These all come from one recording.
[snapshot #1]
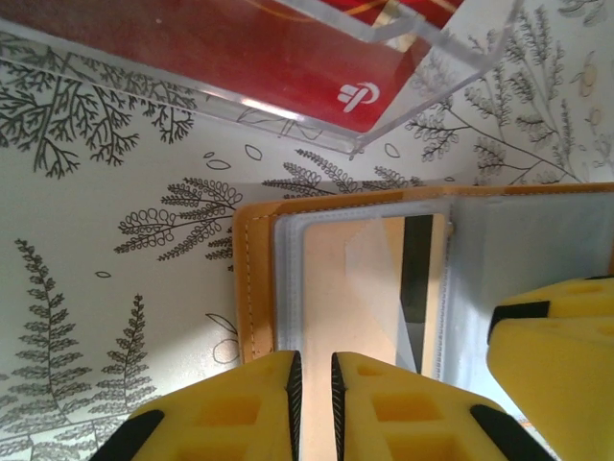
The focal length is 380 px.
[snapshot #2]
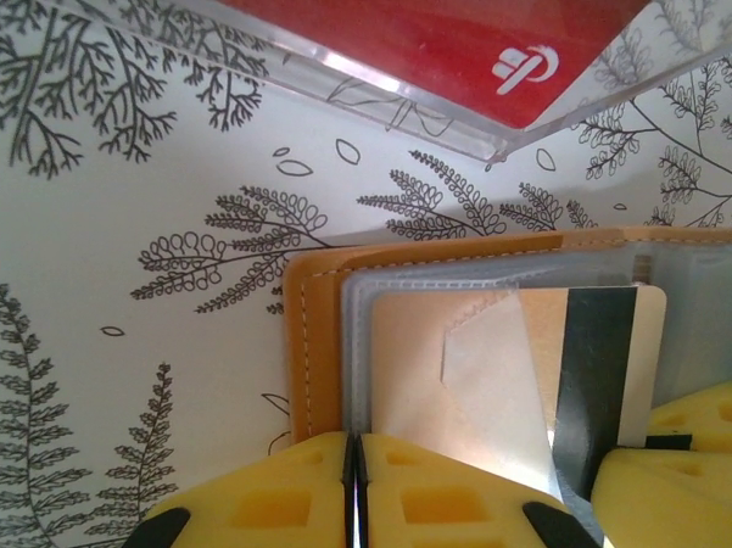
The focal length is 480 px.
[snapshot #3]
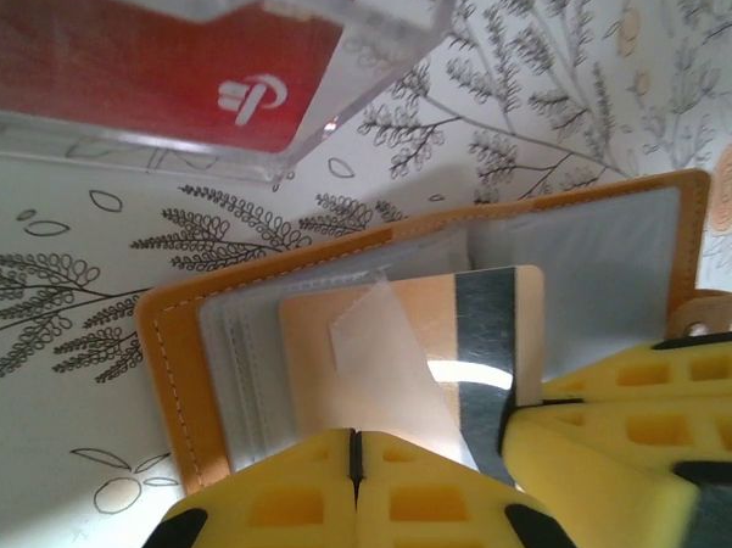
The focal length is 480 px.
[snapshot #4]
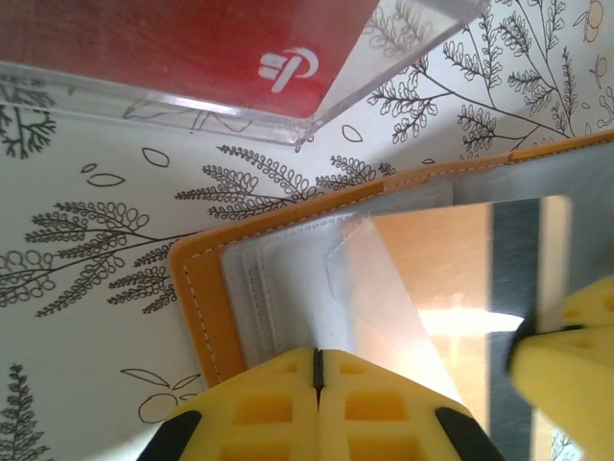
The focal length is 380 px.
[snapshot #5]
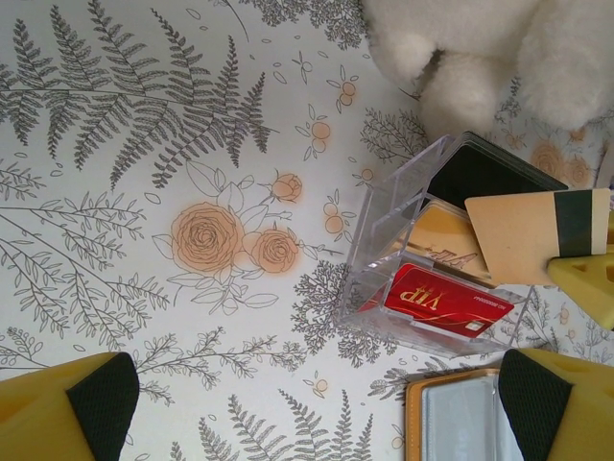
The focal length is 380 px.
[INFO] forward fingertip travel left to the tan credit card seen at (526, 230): 0.099 m.
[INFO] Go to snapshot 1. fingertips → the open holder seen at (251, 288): 0.027 m.
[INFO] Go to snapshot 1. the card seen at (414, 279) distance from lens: 0.124 m.
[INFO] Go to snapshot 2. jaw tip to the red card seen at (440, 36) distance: 0.076 m.
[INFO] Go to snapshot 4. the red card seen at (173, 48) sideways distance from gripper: Left 0.024 m.
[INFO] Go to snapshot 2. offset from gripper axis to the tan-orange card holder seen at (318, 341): Left 0.007 m, then up 0.024 m.
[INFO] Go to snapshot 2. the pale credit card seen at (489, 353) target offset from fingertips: Right 0.025 m, then up 0.021 m, then forward 0.004 m.
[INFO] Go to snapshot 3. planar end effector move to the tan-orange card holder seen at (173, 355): Left 0.035 m, then up 0.020 m.
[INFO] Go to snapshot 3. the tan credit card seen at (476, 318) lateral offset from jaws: Right 0.025 m.
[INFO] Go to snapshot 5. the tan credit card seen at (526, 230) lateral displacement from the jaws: Right 0.106 m.
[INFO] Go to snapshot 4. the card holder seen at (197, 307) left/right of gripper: Left.
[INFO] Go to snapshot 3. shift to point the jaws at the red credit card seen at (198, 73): Left 0.024 m, then up 0.069 m.
